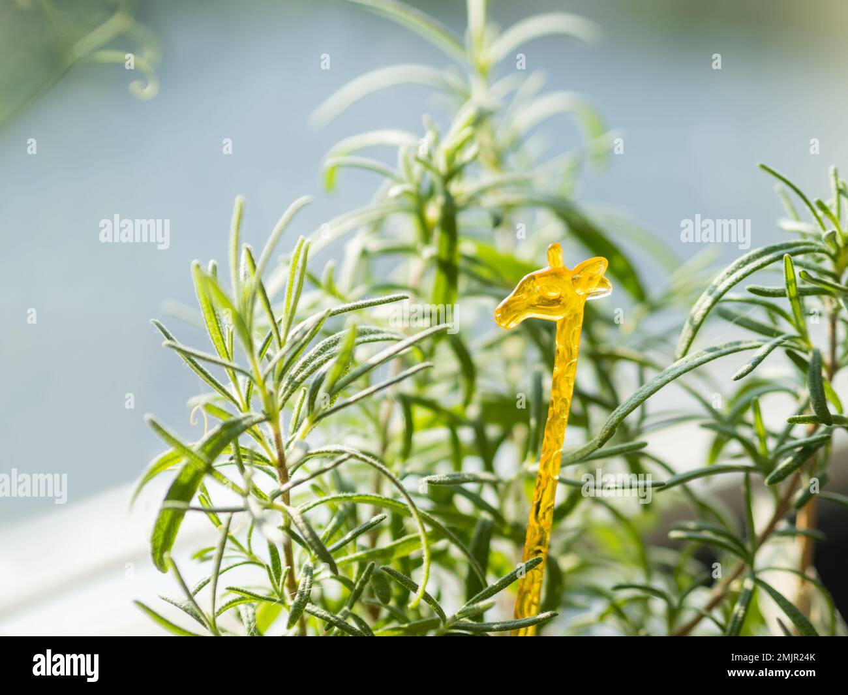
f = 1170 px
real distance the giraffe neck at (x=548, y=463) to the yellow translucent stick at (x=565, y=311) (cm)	2.5
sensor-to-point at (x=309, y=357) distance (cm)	18.3
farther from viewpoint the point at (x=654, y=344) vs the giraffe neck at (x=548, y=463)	point at (x=654, y=344)
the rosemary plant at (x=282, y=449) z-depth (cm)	17.4
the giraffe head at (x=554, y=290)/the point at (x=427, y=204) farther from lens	point at (x=427, y=204)
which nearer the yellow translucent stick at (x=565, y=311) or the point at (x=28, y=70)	yellow translucent stick at (x=565, y=311)
